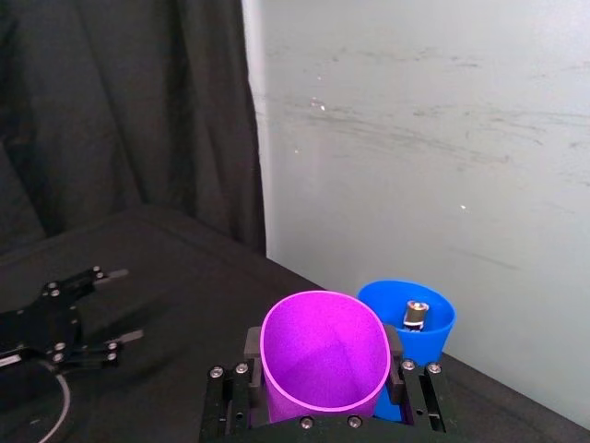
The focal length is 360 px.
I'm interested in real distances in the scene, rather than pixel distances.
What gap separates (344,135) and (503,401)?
547mm

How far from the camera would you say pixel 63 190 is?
0.711 m

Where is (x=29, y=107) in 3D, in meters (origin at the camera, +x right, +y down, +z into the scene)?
(-0.462, -0.200, 0.627)

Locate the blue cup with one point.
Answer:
(438, 324)

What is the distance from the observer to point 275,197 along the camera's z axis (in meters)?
1.000

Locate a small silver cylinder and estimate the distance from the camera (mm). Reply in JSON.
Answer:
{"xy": [415, 313], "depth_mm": 250}

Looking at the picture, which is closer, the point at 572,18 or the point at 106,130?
the point at 572,18

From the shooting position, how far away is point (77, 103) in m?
0.669

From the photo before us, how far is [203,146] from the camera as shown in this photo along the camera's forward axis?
861mm

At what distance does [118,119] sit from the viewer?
0.722m

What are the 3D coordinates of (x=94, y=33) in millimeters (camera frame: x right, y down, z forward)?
(-356, -336, 641)

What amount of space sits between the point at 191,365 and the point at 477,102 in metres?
0.555

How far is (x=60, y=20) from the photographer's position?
60.8 centimetres

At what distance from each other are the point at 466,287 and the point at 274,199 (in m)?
0.529

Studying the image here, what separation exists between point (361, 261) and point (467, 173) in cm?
33.8

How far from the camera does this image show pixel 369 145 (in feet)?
2.382

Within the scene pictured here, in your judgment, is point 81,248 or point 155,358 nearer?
point 155,358

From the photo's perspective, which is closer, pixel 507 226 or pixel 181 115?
pixel 507 226

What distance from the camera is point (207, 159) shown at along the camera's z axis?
2.885 ft

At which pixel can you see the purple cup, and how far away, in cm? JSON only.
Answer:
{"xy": [324, 355], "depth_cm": 17.1}
